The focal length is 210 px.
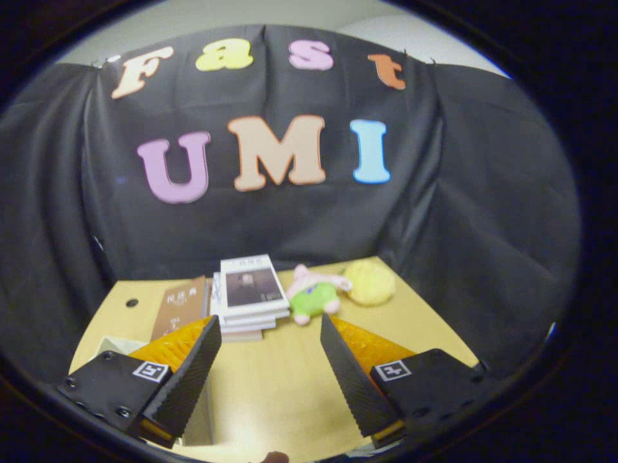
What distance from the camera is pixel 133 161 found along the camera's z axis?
1.890 feet

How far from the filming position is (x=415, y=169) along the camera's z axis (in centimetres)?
88.4

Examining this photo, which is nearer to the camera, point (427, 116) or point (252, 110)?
point (252, 110)

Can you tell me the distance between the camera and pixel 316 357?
1.389 feet

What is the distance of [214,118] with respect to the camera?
2.042 feet

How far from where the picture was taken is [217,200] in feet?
2.496

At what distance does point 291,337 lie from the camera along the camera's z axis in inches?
19.29

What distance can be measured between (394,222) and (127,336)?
3.867 feet

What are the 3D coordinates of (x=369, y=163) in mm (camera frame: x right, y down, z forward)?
(271, -338, 846)

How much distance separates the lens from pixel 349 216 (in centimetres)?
90.6

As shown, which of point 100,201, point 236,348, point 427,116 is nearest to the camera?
point 236,348

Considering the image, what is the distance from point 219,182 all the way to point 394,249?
866 mm

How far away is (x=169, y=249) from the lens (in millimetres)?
770

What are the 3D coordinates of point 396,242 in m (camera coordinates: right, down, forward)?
(0.433, 0.055, 0.980)

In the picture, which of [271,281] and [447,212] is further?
[447,212]

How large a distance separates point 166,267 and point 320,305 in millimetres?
731

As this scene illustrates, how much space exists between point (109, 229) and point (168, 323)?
63.9 centimetres
